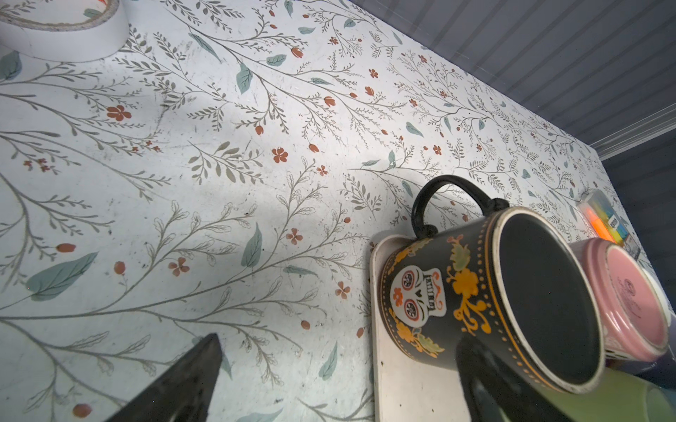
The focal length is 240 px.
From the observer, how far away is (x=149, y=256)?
0.537 feet

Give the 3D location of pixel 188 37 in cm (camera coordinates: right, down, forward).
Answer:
(-15.3, -16.7, 24.1)

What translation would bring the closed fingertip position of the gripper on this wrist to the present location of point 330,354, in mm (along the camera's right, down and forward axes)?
(-6, 56, 95)

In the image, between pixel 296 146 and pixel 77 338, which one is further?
pixel 296 146

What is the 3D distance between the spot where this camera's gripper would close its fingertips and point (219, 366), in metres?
0.048

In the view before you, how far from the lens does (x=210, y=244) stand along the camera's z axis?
0.182 m

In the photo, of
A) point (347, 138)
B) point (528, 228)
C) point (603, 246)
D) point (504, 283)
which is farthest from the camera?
point (347, 138)

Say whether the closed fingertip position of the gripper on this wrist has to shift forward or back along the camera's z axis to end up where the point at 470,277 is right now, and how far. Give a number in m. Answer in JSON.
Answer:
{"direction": "forward", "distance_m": 0.044}

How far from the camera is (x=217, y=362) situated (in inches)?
3.64

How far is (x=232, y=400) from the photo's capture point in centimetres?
15.4

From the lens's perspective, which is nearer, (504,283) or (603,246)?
(504,283)

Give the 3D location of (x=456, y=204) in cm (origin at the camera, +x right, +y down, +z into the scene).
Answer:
(16.1, -0.9, 32.2)

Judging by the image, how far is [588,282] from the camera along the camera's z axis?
17.4 centimetres

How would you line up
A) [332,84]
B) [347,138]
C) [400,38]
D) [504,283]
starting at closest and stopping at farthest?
[504,283], [347,138], [332,84], [400,38]

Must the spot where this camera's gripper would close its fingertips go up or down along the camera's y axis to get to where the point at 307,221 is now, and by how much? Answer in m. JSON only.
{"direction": "up", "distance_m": 0.042}

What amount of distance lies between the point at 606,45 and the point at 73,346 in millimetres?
842

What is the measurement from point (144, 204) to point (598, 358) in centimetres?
31.1

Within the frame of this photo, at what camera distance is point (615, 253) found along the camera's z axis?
19.2 centimetres

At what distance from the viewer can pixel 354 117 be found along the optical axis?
0.984ft

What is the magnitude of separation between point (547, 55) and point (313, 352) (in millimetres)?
679

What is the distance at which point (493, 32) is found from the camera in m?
0.463

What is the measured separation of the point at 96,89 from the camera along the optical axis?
188 millimetres

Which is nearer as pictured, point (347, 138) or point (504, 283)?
point (504, 283)

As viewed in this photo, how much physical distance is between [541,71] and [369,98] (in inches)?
18.45

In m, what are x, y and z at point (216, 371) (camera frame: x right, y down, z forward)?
(-0.047, 0.058, 0.092)

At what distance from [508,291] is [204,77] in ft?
0.975

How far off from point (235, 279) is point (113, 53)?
211 millimetres
